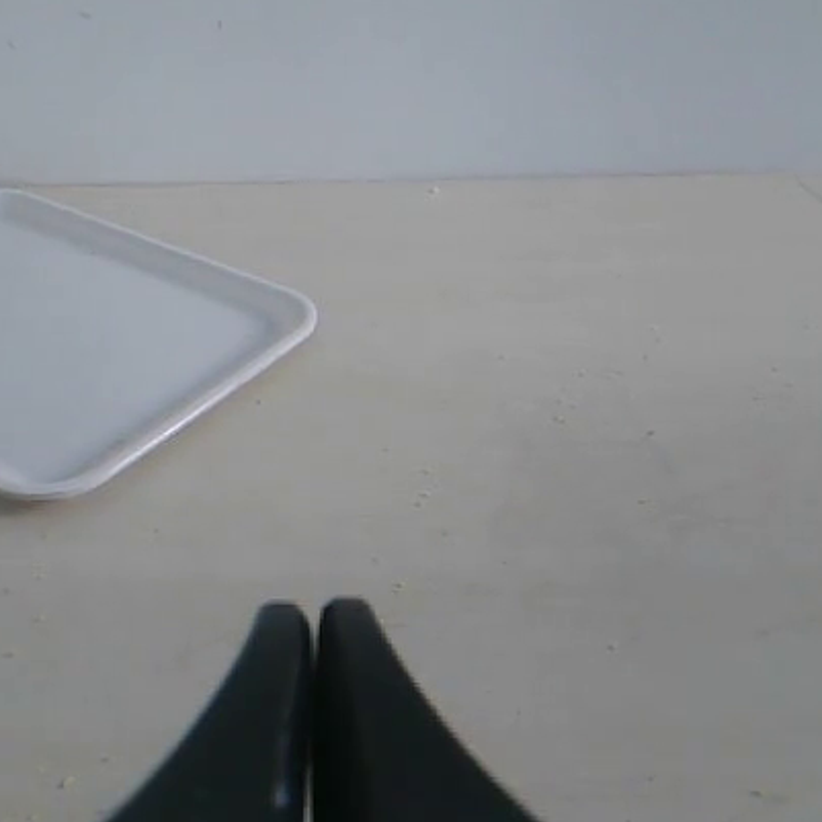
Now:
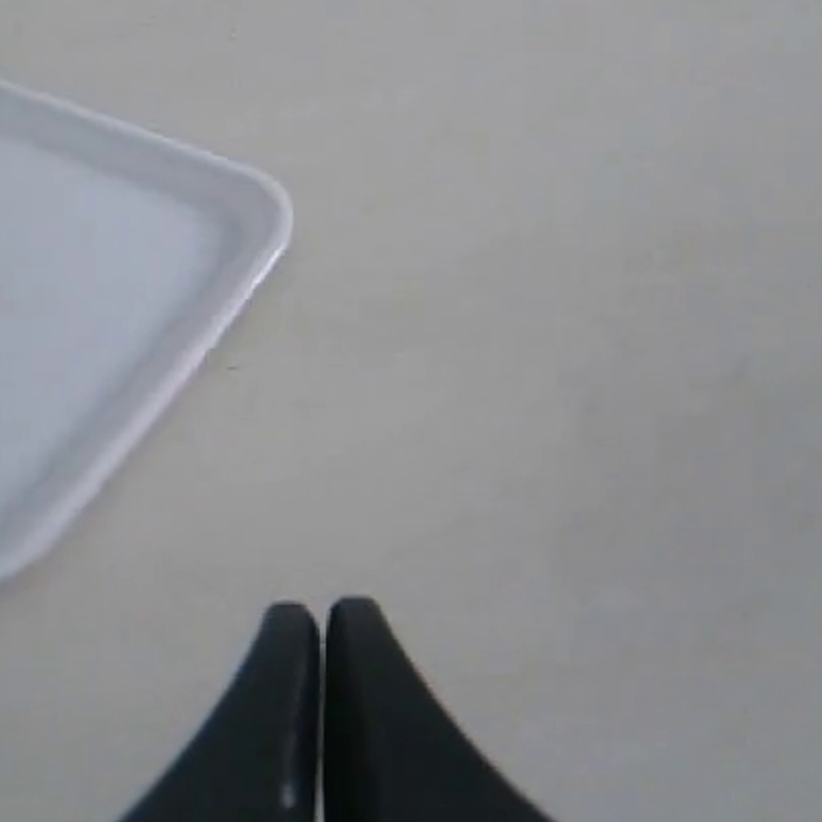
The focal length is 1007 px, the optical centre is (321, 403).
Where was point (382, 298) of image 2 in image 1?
[377, 372]
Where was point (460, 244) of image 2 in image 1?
[442, 349]
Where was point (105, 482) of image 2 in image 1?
[147, 451]
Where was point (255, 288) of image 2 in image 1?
[281, 354]
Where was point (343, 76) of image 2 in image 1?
[371, 249]
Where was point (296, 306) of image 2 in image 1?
[310, 370]
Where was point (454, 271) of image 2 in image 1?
[434, 363]
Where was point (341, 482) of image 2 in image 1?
[325, 472]
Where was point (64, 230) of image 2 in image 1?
[147, 312]
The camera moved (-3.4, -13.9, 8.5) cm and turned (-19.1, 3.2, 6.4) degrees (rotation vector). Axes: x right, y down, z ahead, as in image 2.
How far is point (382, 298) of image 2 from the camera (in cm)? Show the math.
Same point in image 1: (377, 372)
Lens distortion: small
Without the rotation = (377, 372) rotated by (19.1, -3.2, -6.4) degrees = (298, 17)
Parallax in y = 17 − 298 = -281 px
Pixels from centre = 17 − 403 = -386 px
Depth = (focal length × move down − pixels from centre × move ahead) / parallax = (1007 × (-13.9) − (-386) × 8.5) / (-281) = (-13997.3 − (-3281)) / (-281) = -10716.3 / (-281) = 38.1 cm
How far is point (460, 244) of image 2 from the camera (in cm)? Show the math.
Same point in image 1: (442, 349)
Lens distortion: small
Without the rotation = (442, 349) rotated by (19.1, -3.2, -6.4) degrees = (365, -17)
Parallax in y = -17 − 244 = -261 px
Pixels from centre = -17 − 403 = -420 px
Depth = (focal length × move down − pixels from centre × move ahead) / parallax = (1007 × (-13.9) − (-420) × 8.5) / (-261) = (-13997.3 − (-3570)) / (-261) = -10427.3 / (-261) = 40.0 cm
